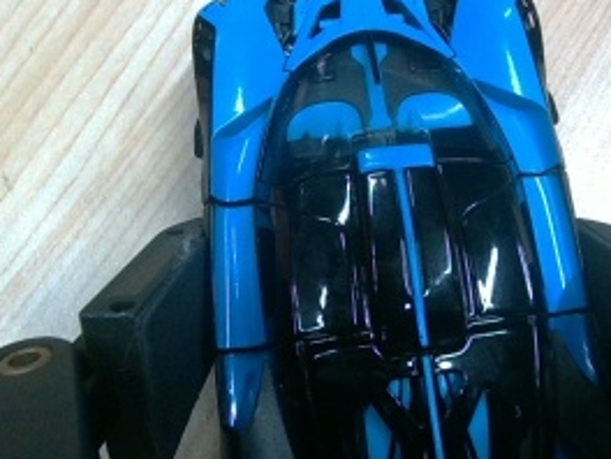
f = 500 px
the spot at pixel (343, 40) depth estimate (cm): 9
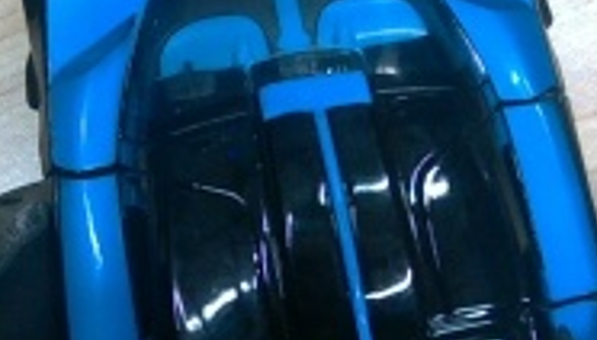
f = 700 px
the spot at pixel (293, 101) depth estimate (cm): 8
